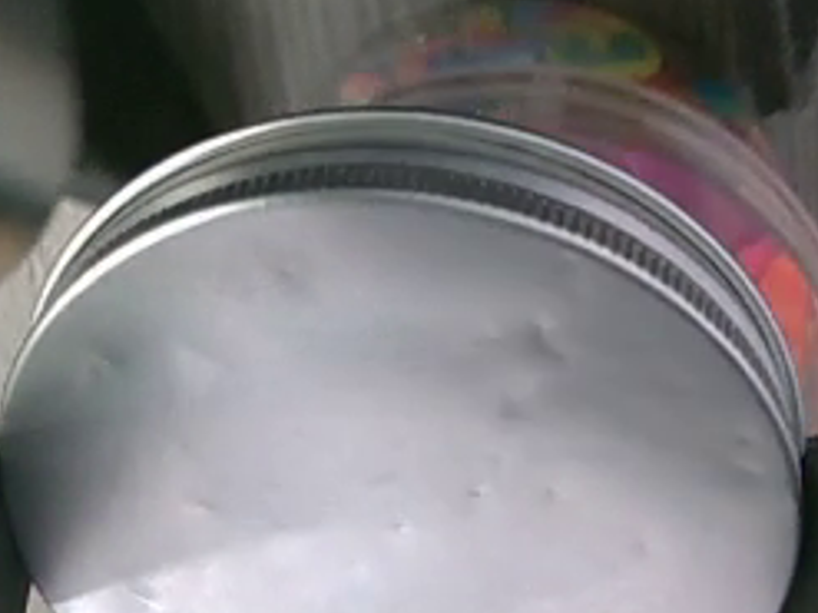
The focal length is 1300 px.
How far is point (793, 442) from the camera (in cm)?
12.3
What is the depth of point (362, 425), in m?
0.125
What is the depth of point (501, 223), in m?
0.112
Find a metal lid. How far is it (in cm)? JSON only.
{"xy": [402, 425], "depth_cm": 12.4}
